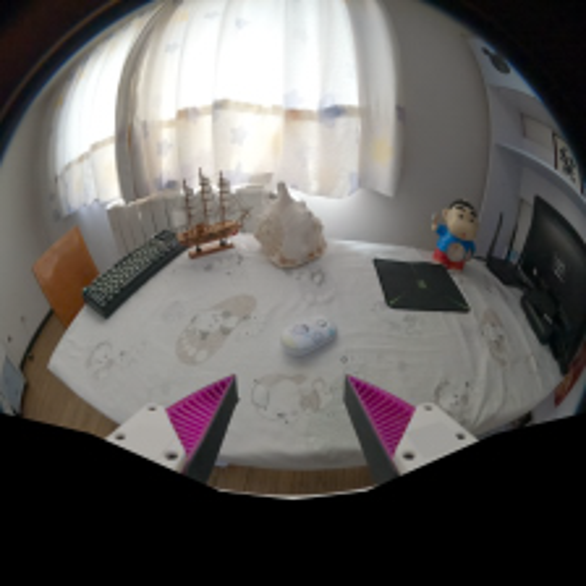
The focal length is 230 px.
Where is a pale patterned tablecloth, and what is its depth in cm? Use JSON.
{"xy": [236, 354], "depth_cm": 35.9}
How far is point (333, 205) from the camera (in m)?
0.862
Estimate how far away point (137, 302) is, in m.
0.431
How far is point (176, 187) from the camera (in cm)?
81.5
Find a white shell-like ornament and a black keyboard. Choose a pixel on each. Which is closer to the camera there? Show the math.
White shell-like ornament: pixel (289, 231), depth ≈ 52.7 cm
Black keyboard: pixel (134, 270), depth ≈ 46.4 cm
Depths: 46.4 < 52.7
Answer: black keyboard
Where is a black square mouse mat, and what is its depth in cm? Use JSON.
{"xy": [419, 286], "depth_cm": 52.0}
